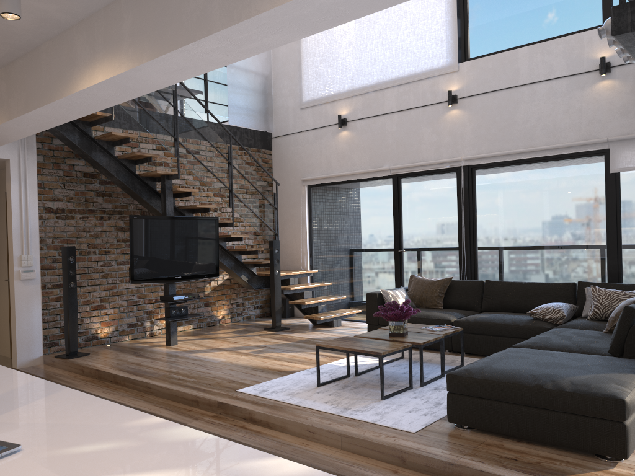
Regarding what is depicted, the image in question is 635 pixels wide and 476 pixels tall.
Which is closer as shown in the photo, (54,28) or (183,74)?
(183,74)

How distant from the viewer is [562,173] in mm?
6051

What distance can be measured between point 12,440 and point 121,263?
18.8 feet

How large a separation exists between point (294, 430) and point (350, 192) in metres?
4.81

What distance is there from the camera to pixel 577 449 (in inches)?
115

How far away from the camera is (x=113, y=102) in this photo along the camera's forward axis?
3.95 m

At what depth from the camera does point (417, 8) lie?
23.2 ft

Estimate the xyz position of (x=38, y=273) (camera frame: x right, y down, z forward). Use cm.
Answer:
(-309, 29, 610)

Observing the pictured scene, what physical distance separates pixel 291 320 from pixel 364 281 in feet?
4.33

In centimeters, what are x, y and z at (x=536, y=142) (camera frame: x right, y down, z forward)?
(244, -116, 614)

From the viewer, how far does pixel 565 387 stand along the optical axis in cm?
297

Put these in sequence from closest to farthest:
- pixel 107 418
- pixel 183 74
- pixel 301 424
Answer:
pixel 107 418 < pixel 183 74 < pixel 301 424

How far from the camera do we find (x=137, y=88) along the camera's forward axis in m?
3.61

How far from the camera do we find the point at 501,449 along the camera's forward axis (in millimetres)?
3039

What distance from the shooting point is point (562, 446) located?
9.71 ft

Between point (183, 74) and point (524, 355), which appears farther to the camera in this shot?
point (524, 355)

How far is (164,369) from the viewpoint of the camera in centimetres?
526

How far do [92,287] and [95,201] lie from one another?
1.03 m

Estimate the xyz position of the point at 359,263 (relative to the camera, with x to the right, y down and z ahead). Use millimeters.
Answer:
(608, 238, 7868)

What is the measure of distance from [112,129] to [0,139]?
5.80 feet

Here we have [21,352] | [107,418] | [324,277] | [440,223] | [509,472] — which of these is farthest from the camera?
[324,277]

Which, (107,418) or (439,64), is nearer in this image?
(107,418)

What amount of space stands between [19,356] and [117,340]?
114 cm
